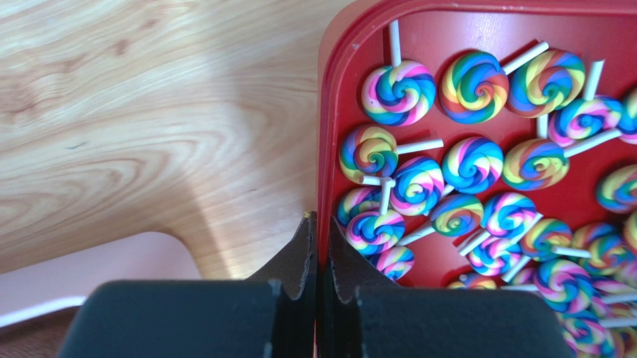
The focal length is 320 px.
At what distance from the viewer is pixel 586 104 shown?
134 millimetres

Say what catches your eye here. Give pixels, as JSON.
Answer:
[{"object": "red tray", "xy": [325, 112]}]

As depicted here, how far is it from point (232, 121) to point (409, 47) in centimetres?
11.7

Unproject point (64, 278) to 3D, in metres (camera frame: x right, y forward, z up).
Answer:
(-0.129, 0.160, -0.048)

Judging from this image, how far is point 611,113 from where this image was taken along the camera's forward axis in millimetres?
136

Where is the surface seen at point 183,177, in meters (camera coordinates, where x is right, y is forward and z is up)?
(-0.090, 0.208, 0.003)

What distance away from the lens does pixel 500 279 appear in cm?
17.4

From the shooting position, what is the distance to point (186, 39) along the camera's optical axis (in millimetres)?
184

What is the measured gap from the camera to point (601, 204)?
0.155m

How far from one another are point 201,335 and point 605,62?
174 millimetres

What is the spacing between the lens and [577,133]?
139mm

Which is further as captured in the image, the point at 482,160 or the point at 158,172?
the point at 158,172

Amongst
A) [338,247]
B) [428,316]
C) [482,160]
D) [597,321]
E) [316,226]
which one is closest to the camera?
[428,316]

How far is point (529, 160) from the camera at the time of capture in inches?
5.60

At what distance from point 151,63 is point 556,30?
7.92 inches

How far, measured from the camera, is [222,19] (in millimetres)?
182

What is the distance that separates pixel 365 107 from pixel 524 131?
0.241 ft

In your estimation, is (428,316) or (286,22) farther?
(286,22)
